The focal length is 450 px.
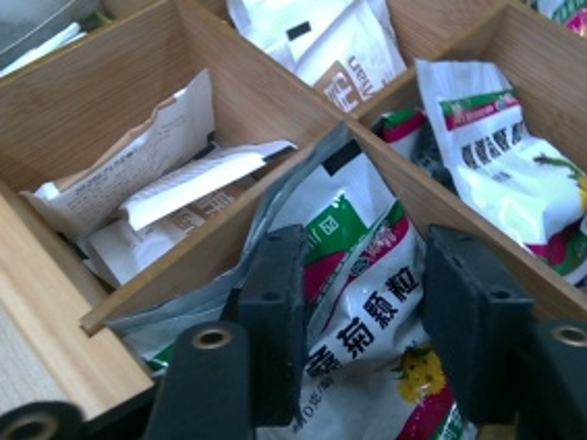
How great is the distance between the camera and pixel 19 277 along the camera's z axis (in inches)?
3.62

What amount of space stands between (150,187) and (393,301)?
0.087 m

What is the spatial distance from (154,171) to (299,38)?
64mm

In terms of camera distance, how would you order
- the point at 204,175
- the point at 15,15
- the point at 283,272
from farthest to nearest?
the point at 15,15 > the point at 204,175 > the point at 283,272

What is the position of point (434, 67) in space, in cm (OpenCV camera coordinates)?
(3.3, -3.6, 10.4)

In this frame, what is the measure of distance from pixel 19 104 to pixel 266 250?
0.280ft

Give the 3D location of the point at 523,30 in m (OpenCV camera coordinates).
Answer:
(0.069, -0.057, 0.130)

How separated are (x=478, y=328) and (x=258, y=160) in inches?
3.14

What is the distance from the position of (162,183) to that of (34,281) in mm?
56

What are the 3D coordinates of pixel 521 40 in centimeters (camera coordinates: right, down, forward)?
(6.9, -5.4, 13.2)

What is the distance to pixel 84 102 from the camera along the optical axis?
13.5cm

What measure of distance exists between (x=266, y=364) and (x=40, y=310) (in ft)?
0.160

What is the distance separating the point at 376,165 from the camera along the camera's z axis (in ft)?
0.338

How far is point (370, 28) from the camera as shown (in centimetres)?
15.5

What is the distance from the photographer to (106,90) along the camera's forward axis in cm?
13.8

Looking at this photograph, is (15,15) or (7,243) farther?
(15,15)

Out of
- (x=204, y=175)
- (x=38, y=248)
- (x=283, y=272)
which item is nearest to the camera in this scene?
(x=283, y=272)

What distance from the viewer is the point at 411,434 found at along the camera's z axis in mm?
94

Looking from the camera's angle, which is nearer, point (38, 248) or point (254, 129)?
point (38, 248)

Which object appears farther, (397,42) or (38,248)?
(397,42)

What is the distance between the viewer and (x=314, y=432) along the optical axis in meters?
0.091

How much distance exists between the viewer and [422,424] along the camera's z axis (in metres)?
0.095

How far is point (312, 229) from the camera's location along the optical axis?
10.0cm
